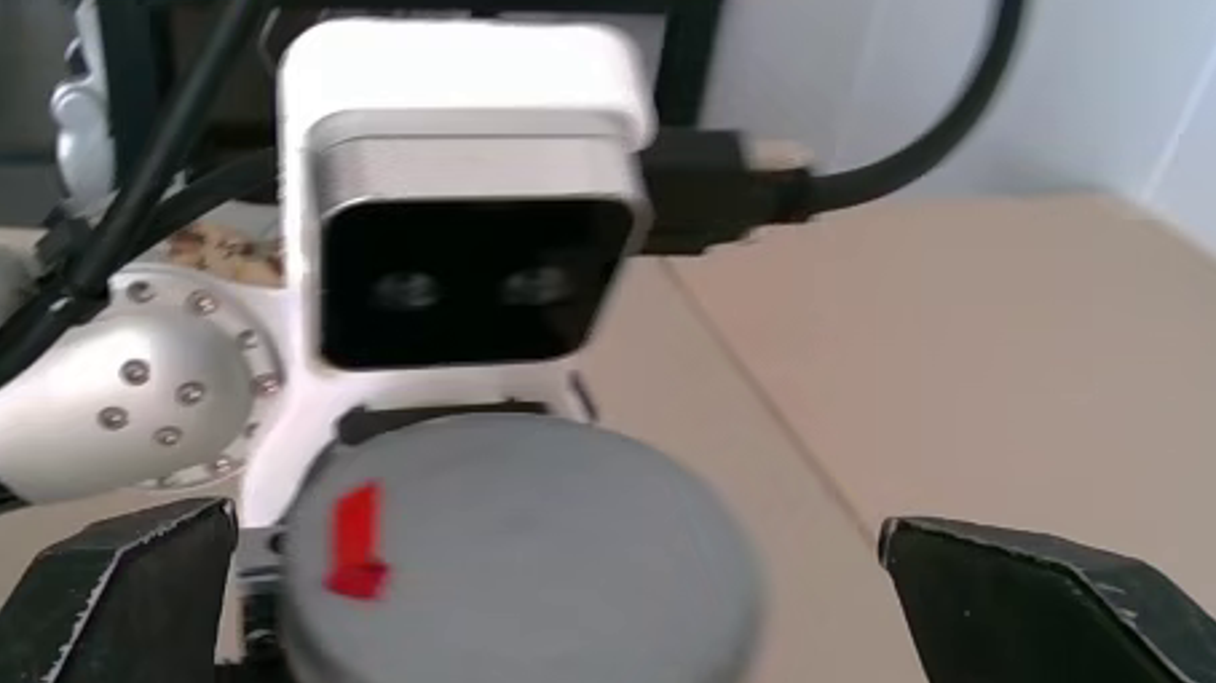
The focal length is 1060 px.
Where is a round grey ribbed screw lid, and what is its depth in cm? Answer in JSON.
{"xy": [555, 636], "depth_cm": 8.8}
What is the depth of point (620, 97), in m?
0.130
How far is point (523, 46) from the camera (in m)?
0.131
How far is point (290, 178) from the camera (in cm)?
13.2
